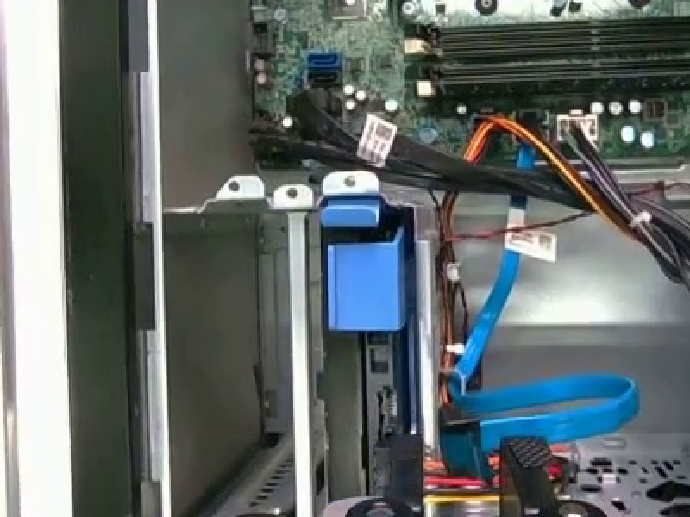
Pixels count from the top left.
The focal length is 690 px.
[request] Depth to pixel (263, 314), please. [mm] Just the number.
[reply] 376
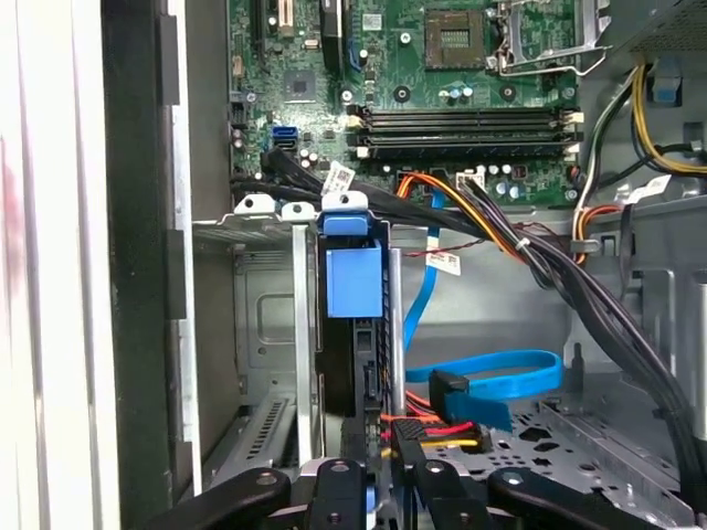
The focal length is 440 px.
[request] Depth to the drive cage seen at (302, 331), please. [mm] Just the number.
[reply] 170
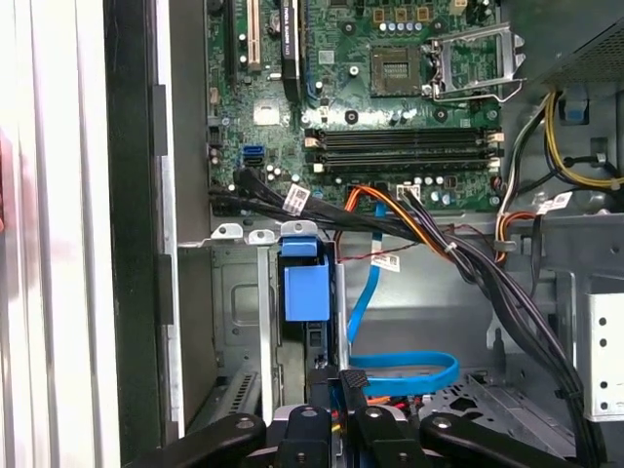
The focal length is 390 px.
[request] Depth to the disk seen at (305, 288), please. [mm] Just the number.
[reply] 185
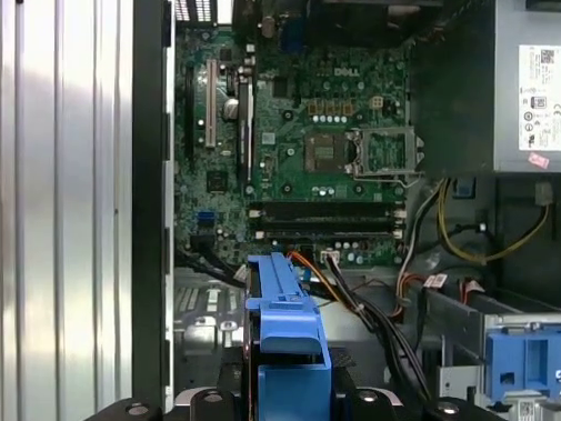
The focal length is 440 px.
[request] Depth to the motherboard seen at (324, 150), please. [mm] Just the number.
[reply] 456
